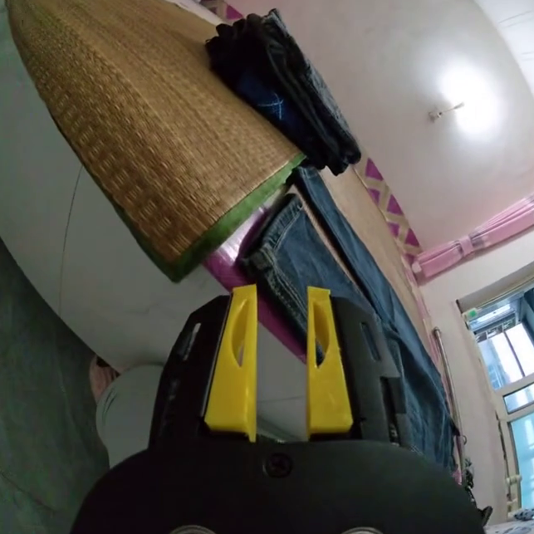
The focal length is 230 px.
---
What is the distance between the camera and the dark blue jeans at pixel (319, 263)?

Roughly 13.5 inches from the viewpoint.

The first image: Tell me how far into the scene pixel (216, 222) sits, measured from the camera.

9.7 inches, roughly.

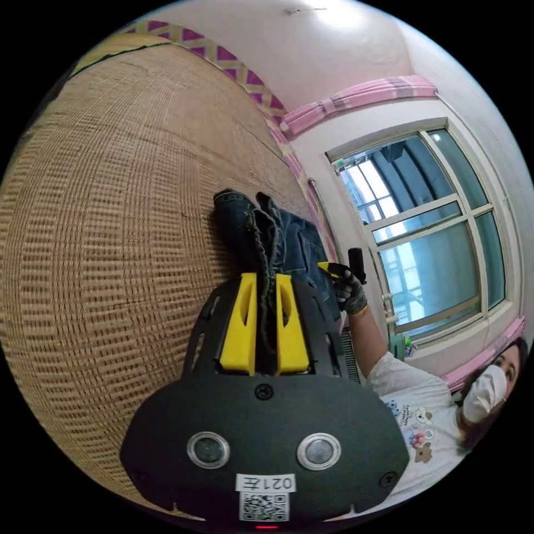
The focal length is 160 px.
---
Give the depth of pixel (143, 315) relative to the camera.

Somewhere near 4.5 inches.

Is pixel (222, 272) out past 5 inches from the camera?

Yes

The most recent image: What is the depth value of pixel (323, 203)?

About 59.2 inches from the camera.

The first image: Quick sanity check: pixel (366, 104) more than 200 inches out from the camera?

No

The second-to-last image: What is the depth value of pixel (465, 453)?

Close to 33.8 inches.

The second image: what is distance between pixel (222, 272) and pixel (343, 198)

My estimate is 64.0 inches.

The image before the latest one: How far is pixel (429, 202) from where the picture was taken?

Looks like 85.0 inches.

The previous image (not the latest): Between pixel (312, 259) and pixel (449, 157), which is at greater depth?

Pixel (449, 157), by depth.

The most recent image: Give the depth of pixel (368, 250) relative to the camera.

53.9 inches, roughly.

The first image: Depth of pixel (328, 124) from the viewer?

Maybe 20.6 inches.

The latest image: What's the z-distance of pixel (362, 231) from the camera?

I'd say 54.1 inches.

